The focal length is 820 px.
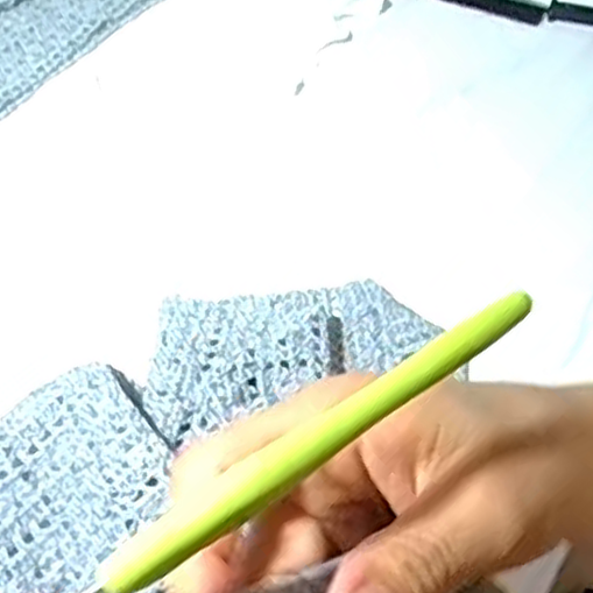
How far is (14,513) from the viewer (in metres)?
0.303

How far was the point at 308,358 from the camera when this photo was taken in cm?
33.3

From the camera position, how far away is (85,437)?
0.307 meters

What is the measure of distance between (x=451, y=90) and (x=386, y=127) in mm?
48

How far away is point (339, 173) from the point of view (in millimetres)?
493

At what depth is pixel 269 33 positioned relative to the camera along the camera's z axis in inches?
19.26

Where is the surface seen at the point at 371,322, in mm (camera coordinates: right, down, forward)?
(33, 11, 361)

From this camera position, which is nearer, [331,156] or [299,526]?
[299,526]

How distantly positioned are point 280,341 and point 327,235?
0.545 feet

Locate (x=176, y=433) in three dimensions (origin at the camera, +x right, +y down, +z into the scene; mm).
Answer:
(-45, 52, 317)

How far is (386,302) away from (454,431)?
6.92 inches

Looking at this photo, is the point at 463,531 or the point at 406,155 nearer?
the point at 463,531

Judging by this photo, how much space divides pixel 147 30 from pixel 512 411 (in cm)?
37.4

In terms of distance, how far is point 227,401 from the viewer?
31.5 cm

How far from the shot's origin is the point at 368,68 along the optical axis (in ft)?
1.643

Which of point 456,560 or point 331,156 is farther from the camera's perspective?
point 331,156

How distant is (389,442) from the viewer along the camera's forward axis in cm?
18.8

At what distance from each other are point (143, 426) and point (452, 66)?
1.043 ft

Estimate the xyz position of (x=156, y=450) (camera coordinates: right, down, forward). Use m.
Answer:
(-0.049, 0.054, 0.292)

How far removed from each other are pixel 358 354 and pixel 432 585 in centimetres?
19.1

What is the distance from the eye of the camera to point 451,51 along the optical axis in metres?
0.503
